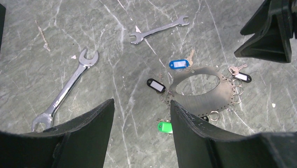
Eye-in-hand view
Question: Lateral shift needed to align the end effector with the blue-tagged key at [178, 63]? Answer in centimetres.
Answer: 8.1 cm right, more or less.

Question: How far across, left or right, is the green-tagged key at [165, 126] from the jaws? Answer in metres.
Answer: It comes to 0.043 m right.

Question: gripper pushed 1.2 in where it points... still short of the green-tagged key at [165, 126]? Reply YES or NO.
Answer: YES

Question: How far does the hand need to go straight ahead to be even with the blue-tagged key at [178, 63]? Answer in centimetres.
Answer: 19.9 cm in the pointing direction.

